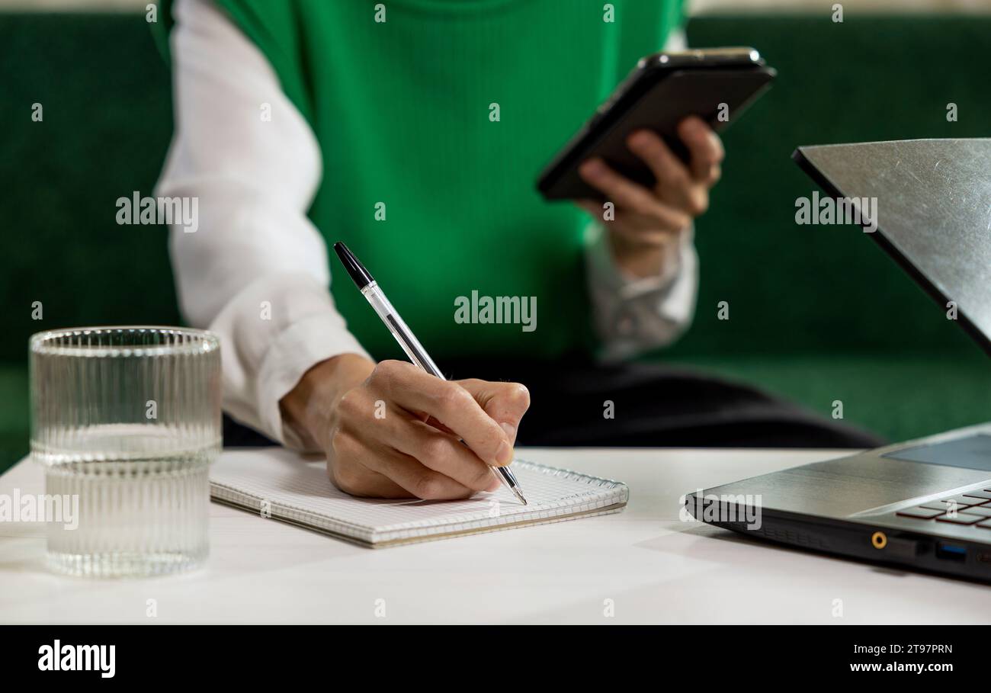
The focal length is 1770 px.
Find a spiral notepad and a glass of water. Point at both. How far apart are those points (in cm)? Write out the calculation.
Spiral notepad: at (400, 520), depth: about 78.4 cm
Glass of water: at (126, 446), depth: about 72.2 cm
Difference across the image: about 11.4 cm
Depth difference = 78.4 - 72.2 = 6.2 cm
Total distance = sqrt(difference across the image^2 + depth difference^2) = sqrt(11.4^2 + 6.2^2) = 13.0 cm
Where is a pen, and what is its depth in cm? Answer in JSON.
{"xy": [405, 336], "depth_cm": 82.4}
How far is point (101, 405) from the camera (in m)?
0.714
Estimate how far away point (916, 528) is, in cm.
72.5
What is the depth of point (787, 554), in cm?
75.7
